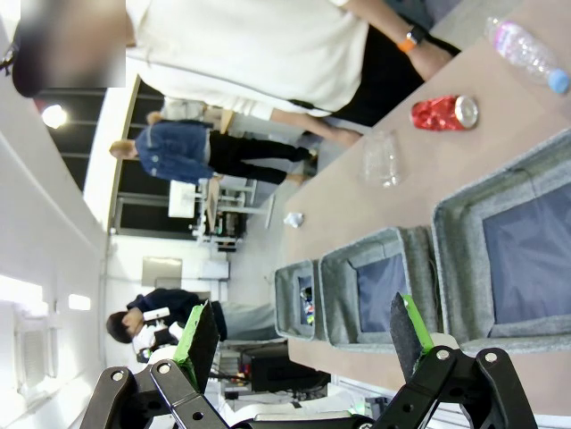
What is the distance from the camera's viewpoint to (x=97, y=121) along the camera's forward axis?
4813mm

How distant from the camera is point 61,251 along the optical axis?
3040 mm

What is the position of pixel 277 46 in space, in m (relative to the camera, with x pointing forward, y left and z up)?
(0.599, 0.012, 0.354)

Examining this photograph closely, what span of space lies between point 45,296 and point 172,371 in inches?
133.44

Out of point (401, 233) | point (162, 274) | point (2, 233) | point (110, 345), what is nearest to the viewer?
point (401, 233)

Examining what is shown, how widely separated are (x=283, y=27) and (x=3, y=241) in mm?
2457

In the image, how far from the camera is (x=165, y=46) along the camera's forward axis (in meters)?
0.582

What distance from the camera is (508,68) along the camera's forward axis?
0.382 meters

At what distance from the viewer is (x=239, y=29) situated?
56.5 cm

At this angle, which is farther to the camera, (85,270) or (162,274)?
(162,274)

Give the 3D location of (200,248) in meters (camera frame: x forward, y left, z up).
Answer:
(5.811, 1.518, -0.478)

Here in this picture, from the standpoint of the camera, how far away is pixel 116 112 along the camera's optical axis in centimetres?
496.4

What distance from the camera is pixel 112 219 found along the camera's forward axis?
5.428 meters

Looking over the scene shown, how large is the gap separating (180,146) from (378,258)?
1.867 metres

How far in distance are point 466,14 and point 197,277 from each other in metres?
5.423

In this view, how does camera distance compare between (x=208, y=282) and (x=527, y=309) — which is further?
(x=208, y=282)

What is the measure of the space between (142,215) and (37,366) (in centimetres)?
387.3

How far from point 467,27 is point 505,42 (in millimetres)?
1584

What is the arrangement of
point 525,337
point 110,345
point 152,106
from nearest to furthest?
point 525,337, point 110,345, point 152,106

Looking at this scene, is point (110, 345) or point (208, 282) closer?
point (110, 345)

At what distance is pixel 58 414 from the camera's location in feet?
7.311

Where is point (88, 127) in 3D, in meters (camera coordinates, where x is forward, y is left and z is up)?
(4.768, 3.353, 1.620)

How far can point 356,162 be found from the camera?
0.812 m
